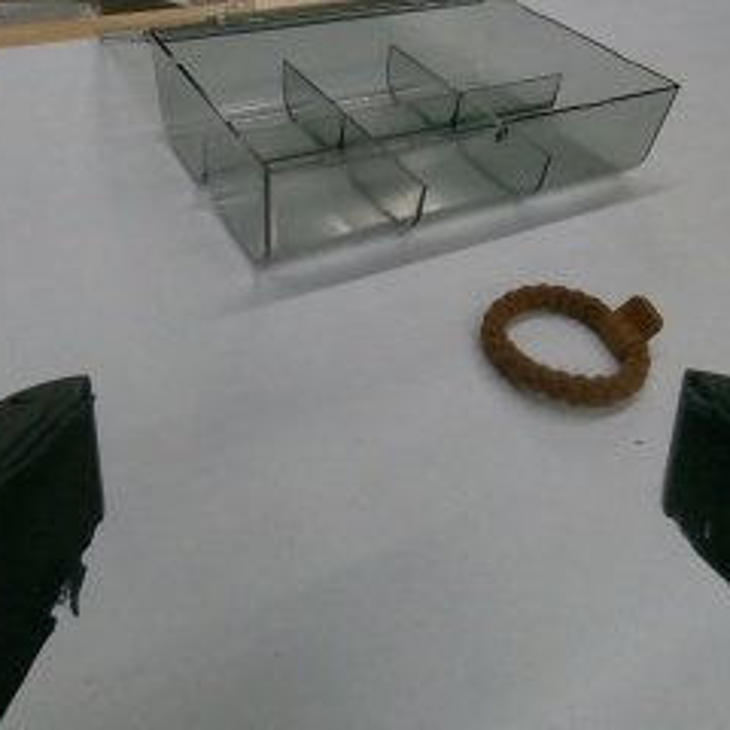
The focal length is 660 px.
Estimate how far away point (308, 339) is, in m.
0.216
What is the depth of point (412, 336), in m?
0.219
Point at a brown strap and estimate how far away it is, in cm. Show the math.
Location: (625, 326)
Edge pixels: (481, 334), (650, 355)
Apparent size = √((650 − 481)² + (355 − 334)²) = 170 px
Real size ≈ 5.3 cm
Distance = focal length × real size ÷ apparent size = 660 × 5.3 ÷ 170 = 20.6 cm
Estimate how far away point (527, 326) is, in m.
0.225
